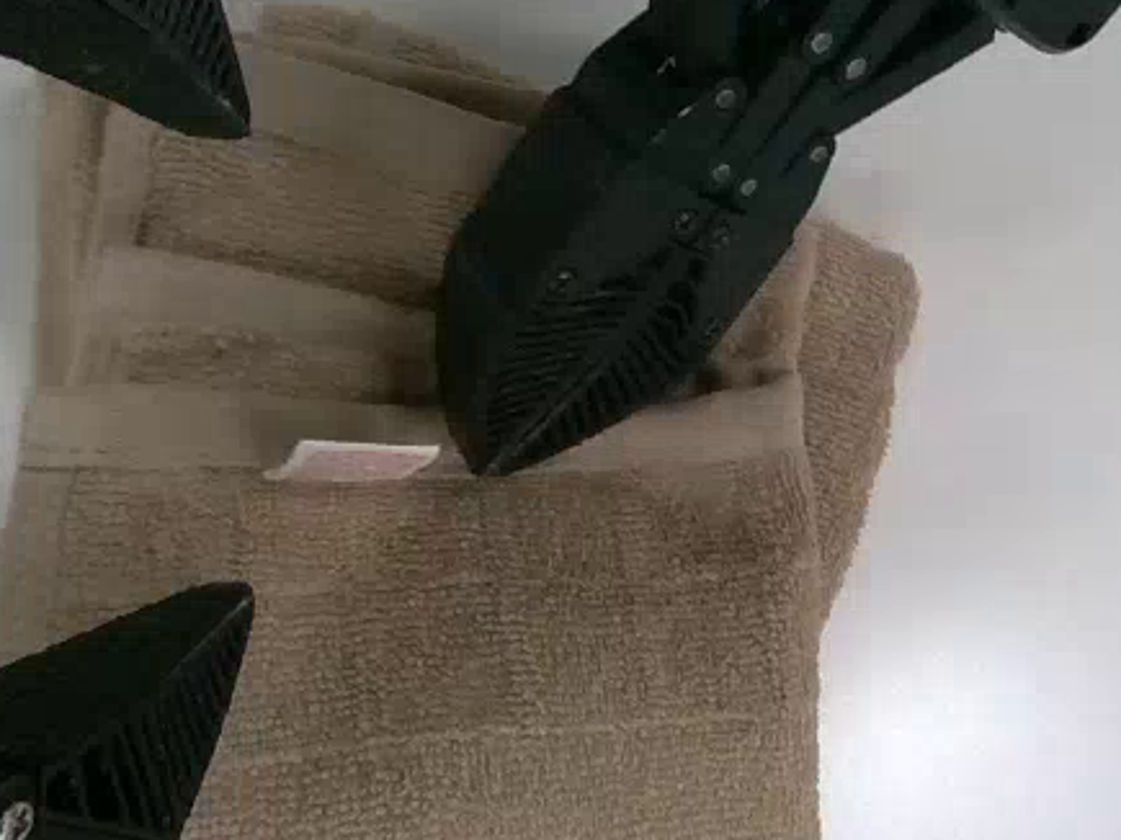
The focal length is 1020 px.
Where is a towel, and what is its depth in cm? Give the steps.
Pixel: (516, 751)
Edges: (20, 474), (848, 561)
Apparent size = √((848 - 20)² + (561 - 474)²) = 833 px
True size ≈ 20.3 cm
Depth = focal length · true size / apparent size = 1020 · 20.3 / 833 = 24.9 cm
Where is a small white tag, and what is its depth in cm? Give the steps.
Pixel: (318, 459)
Edges: (287, 462), (434, 462)
Apparent size = 434 - 287 = 147 px
True size ≈ 3.3 cm
Depth = focal length · true size / apparent size = 1020 · 3.3 / 147 = 22.9 cm
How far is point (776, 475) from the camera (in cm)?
26.6
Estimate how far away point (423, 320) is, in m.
0.240
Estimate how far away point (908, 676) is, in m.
0.318
